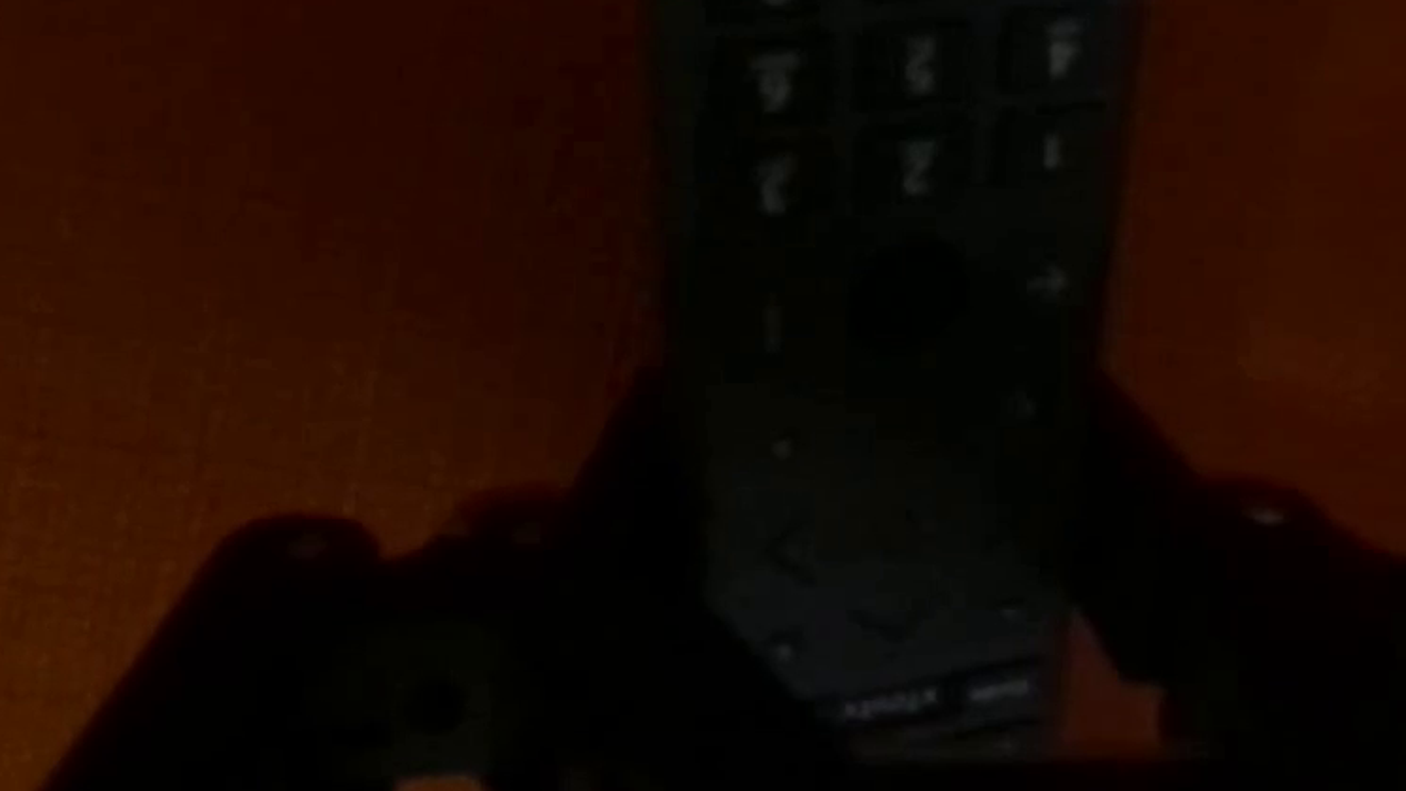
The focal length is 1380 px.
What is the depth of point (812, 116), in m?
0.123
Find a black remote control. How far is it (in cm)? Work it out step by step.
Pixel: (916, 112)
Opposite edges: (659, 171), (1116, 171)
Apparent size = 1116 - 659 = 457 px
Real size ≈ 4.4 cm
Depth = focal length × real size / apparent size = 1380 × 4.4 / 457 = 13.3 cm
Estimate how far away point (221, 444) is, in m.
0.187
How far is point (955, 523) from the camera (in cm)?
14.3
